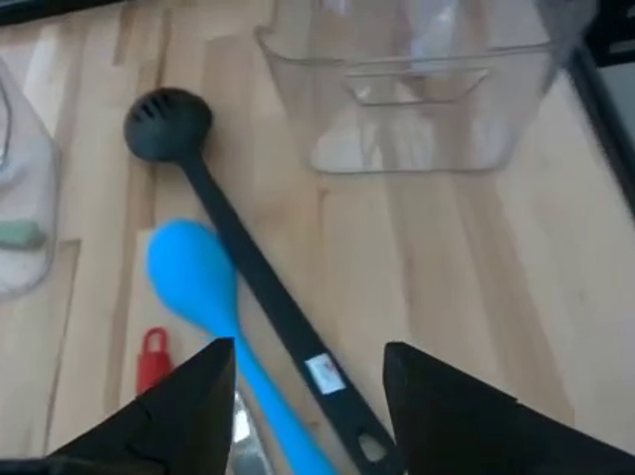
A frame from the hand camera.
Query: to line up with the blue spoon at <209, 301>, should the gripper go left or right?
Result: left
Query: If we drive the gripper forward 90 mm, do the fingertips go past the point where they'd be even with the blue spoon at <209, 301>?
Result: no
Query: Say right or left: where is the ladle at <262, 301> relative to the gripper jaws in the photo?
Result: left
